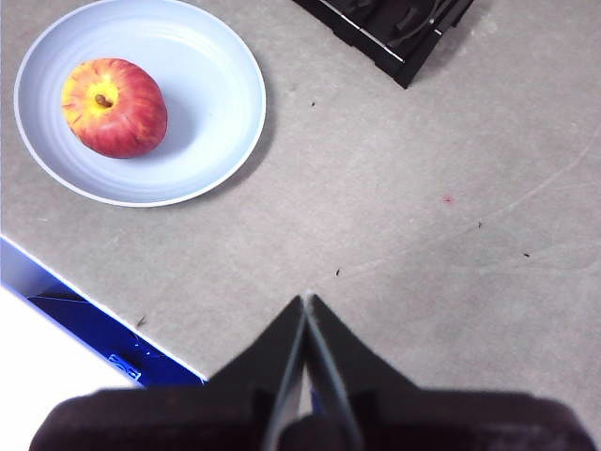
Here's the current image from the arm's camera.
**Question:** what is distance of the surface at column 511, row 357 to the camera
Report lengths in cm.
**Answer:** That's 37.0cm.

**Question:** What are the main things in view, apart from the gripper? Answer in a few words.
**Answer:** An apple, a plate, a grey surface, and part of a black object

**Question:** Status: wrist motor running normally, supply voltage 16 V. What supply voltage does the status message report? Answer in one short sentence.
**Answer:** The supply voltage is 16 V.

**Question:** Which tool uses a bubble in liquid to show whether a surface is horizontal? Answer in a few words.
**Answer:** A spirit level

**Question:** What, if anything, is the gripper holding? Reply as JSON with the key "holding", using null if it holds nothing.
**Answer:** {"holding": null}

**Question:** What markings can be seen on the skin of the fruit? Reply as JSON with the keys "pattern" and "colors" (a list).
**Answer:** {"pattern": "streaks", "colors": ["red", "yellow"]}

